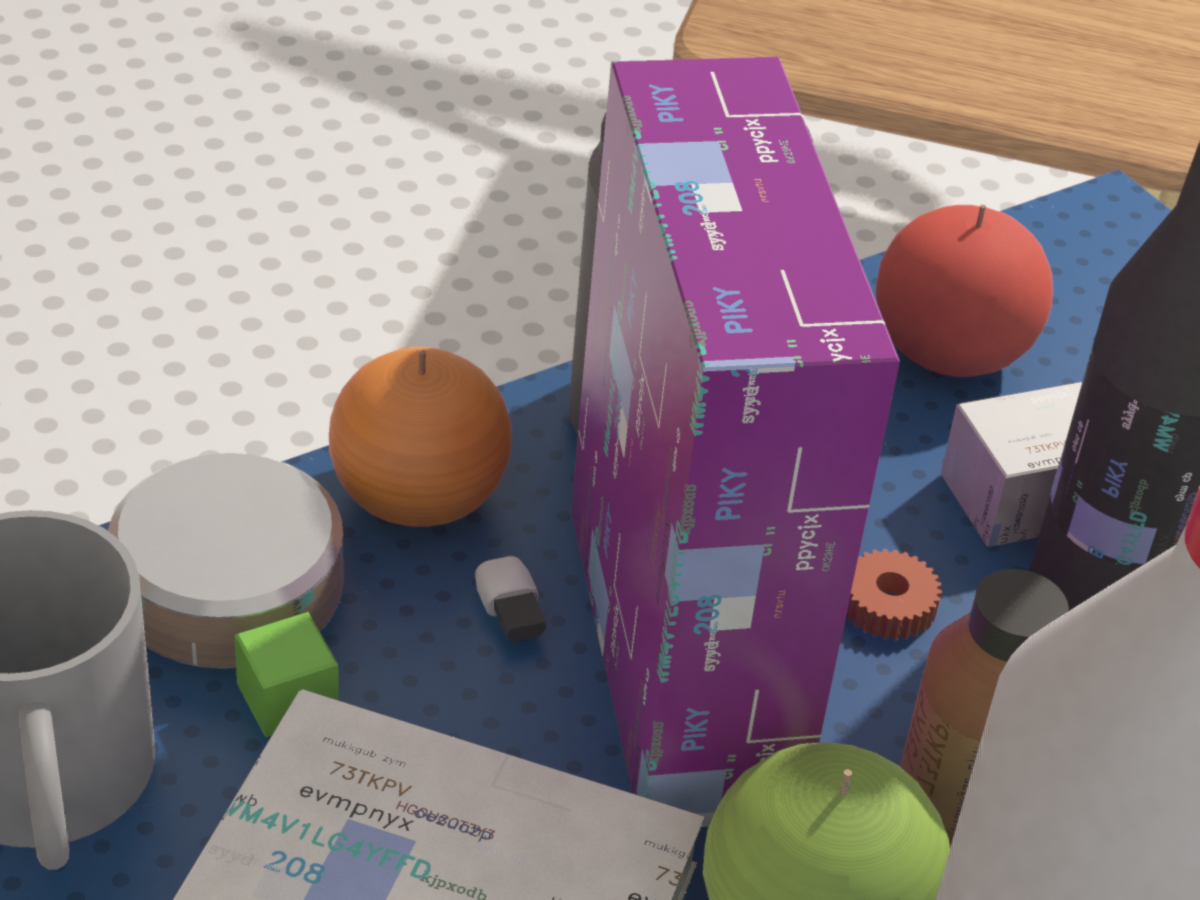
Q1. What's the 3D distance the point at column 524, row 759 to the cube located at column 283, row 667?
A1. 9.1 centimetres

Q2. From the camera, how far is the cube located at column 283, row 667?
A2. 79.0 centimetres

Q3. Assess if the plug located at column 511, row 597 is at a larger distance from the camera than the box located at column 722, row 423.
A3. yes

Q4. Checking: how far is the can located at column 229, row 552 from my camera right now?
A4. 81.9 centimetres

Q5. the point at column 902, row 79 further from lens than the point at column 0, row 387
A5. no

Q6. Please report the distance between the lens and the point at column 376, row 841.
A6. 74.0 centimetres

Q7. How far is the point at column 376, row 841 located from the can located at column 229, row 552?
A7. 13.5 centimetres

